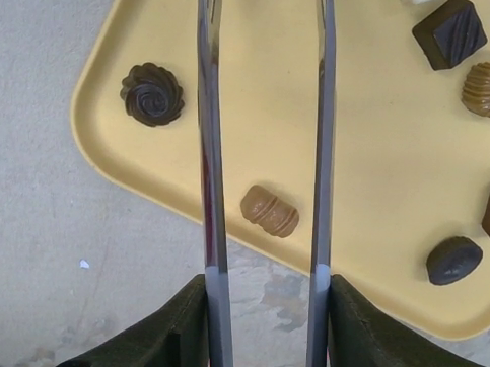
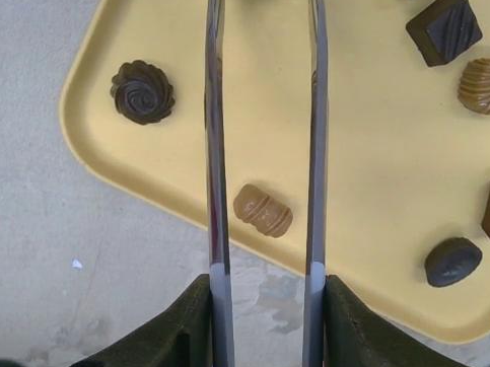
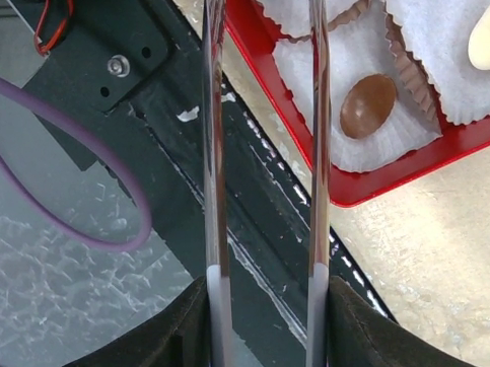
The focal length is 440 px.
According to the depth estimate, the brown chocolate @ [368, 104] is 229mm from the camera.
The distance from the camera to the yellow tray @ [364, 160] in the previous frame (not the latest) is 248mm.
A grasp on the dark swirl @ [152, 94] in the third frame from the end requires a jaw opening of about 31mm.
